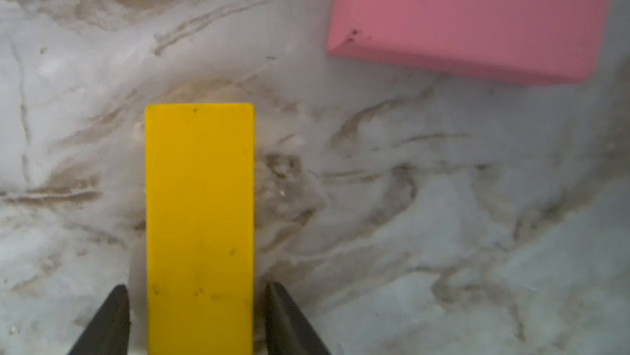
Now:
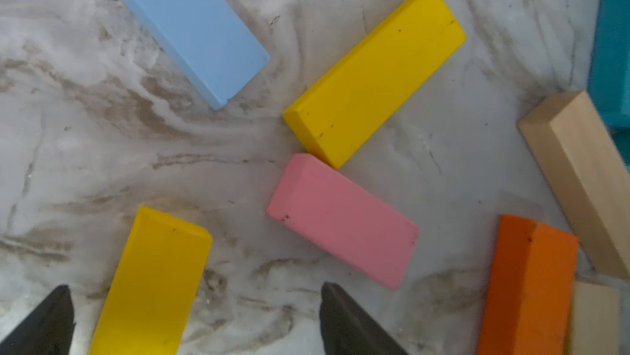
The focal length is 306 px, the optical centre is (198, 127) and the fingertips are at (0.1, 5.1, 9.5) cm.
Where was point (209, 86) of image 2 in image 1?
out of view
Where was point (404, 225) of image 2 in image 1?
out of view
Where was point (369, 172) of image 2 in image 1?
out of view
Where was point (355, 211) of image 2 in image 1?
out of view
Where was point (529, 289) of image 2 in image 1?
out of view
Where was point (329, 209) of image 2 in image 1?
out of view
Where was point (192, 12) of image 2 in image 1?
out of view
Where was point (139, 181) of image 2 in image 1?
[144, 78]
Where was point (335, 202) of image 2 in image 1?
out of view
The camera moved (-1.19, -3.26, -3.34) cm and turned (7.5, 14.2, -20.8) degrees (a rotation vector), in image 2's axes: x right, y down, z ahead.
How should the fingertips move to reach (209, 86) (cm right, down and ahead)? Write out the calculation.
In image 1: out of view, so can't triangulate
Estimated depth ≈ 11.8 cm
Right of the camera = (x − centre x) × depth / focal length = (209 − 198) × 11.8 / 306 = 0.4 cm
Down from the camera = (y − centre y) × depth / focal length = (86 − 127) × 11.8 / 306 = -1.6 cm
Offset = (right, down, depth) − fingertips = (0.4, -1.6, 11.8) − (0.1, 5.1, 9.5) = (0.3, -6.7, 2.3) cm
Between the fingers? no
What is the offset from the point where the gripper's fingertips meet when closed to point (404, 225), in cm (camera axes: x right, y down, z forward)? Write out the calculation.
In image 1: out of view, so can't triangulate
Estimated depth ≈ 13.0 cm
Right of the camera ≈ 8.8 cm
Down from the camera ≈ 3.9 cm
Offset = (right, down, depth) − fingertips = (8.8, 3.9, 13.0) − (0.1, 5.1, 9.5) = (8.7, -1.2, 3.5) cm
Between the fingers? no
